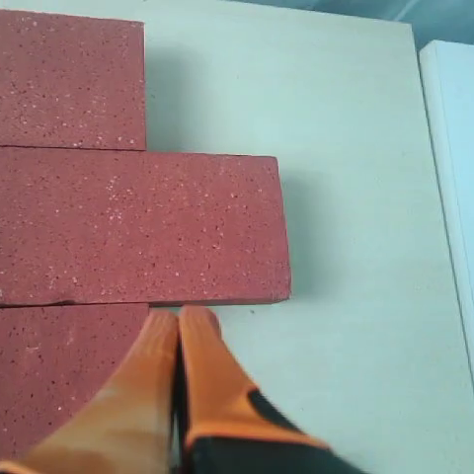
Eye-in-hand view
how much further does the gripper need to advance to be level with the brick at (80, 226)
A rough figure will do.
~9 inches.

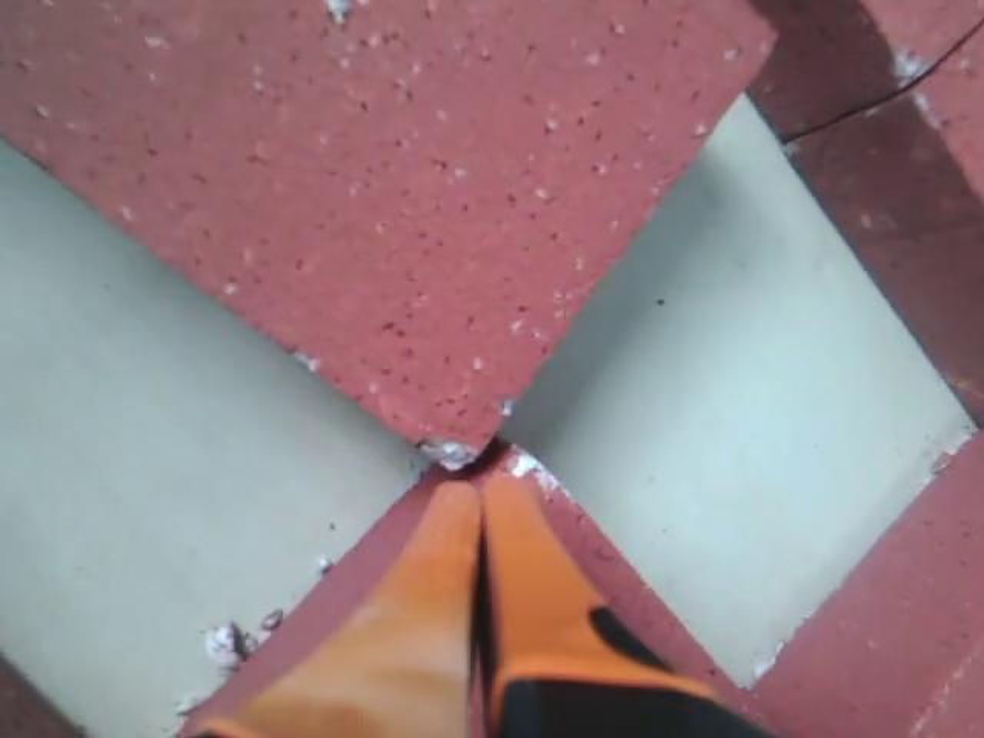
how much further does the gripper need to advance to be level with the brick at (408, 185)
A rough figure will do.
~2 inches.

